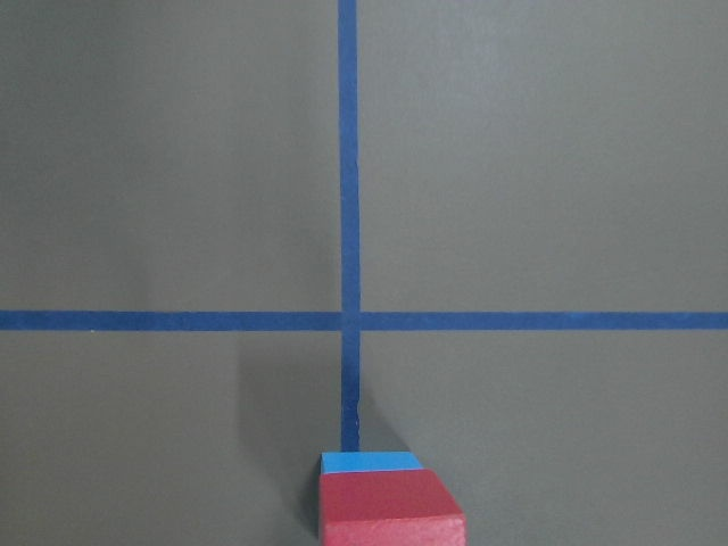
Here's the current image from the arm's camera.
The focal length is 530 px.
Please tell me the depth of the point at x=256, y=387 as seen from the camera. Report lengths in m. 0.276 m
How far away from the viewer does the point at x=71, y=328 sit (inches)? 10.5 in
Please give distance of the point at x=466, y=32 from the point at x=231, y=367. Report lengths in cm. 22.2 cm
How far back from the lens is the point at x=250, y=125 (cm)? 27.8 cm
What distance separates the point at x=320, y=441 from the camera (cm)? 27.9 cm
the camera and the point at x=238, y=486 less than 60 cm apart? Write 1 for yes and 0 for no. 1
